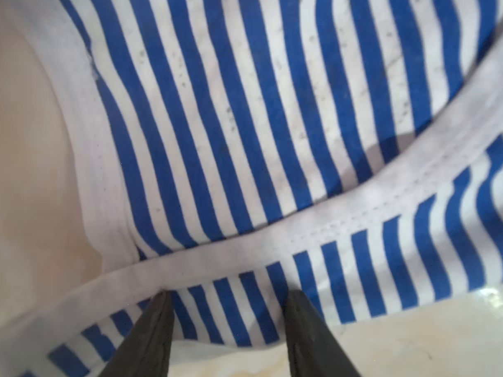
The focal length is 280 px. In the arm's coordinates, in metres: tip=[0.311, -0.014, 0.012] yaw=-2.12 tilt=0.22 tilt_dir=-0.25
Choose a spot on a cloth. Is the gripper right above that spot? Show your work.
Cloth: at (335, 92)
Spot straight below the gripper: (223, 312)
Error right in the image ~ 0.031 m
Error up in the image ~ 0.070 m
Image right, in the arm's axes = (cos(yaw), sin(yaw)) = (cos(-2.12), sin(-2.12)) = (-0.522, -0.853)
Image up, in the arm's axes = (-sin(yaw), cos(yaw)) = (0.853, -0.522)
Move = error right * image right + error up * image up = 0.031 * (-0.522, -0.853) + 0.070 * (0.853, -0.522) = (0.044, -0.063) m
Goal = tip + move = (0.311, -0.014) + (0.044, -0.063) = (0.355, -0.077) m
Length of the move = sqrt(0.044**2 + (-0.063)**2) = 0.077 m
Lined up (within 0.02 m)? 0.077 >= 0.02, so no
